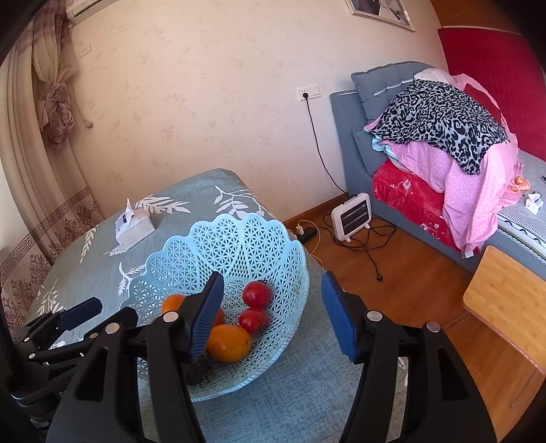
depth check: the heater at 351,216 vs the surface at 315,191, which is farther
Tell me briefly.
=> Farther: the surface at 315,191
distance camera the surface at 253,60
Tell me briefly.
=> The depth is 39.0 inches.
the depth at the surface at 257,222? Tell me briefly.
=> 9.3 inches or so.
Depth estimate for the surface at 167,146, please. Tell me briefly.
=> Around 41.1 inches.
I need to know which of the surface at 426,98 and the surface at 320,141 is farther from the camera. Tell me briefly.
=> The surface at 320,141 sits farther back.
